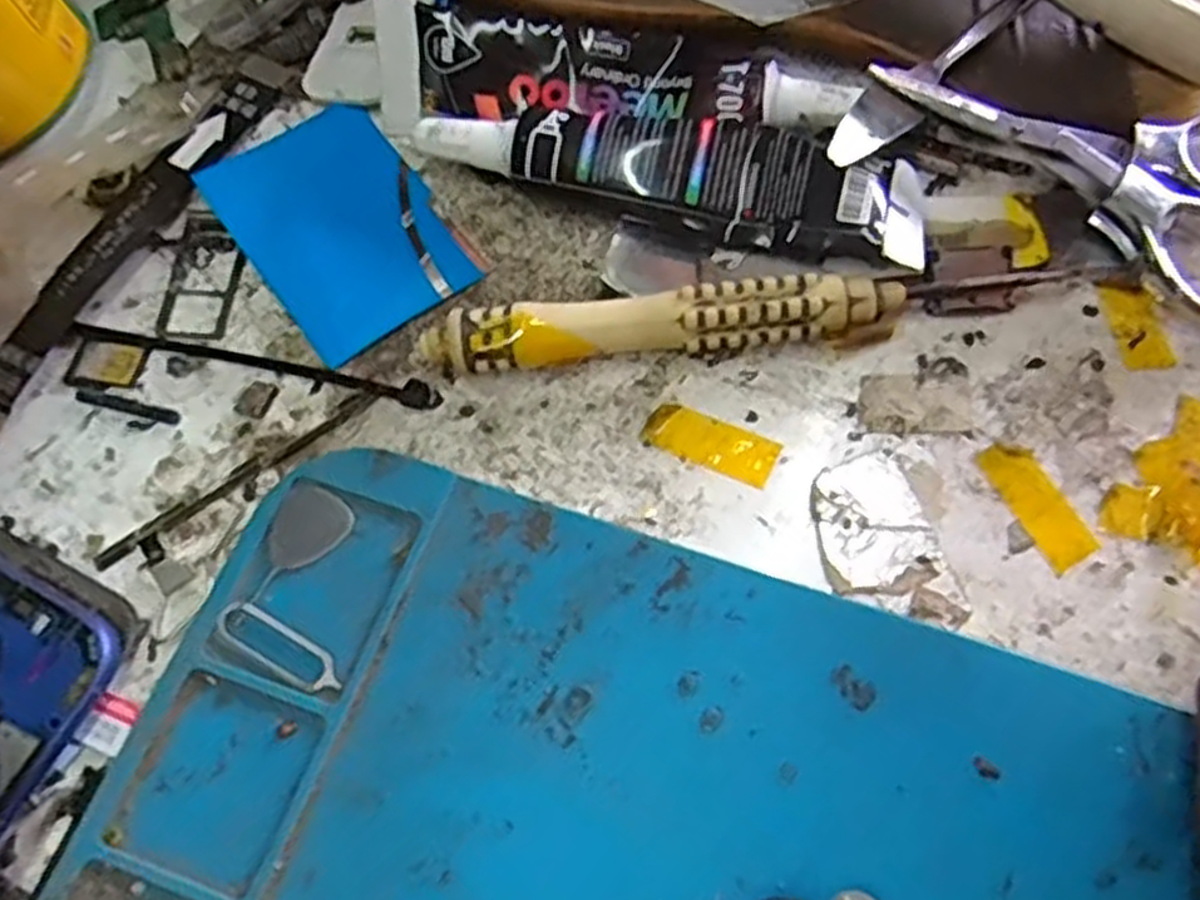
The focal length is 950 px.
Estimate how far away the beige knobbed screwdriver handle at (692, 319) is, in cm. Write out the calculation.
Edges: (416, 347), (908, 300)
Physical size ≈ 9.8 cm
Apparent size = √((908 - 416)² + (347 - 300)²) = 494 px
Distance from the camera = focal length × physical size / apparent size = 950 × 9.8 / 494 = 18.8 cm
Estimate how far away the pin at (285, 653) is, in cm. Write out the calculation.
Edges: (218, 615), (341, 689)
Physical size ≈ 2.5 cm
Apparent size = √((341 - 218)² + (689 - 615)²) = 144 px
Distance from the camera = focal length × physical size / apparent size = 950 × 2.5 / 144 = 16.5 cm
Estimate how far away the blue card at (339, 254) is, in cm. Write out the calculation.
Edges: (277, 136), (404, 327)
Physical size ≈ 5.0 cm
Apparent size = √((404 - 277)² + (327 - 136)²) = 229 px
Distance from the camera = focal length × physical size / apparent size = 950 × 5.0 / 229 = 20.7 cm
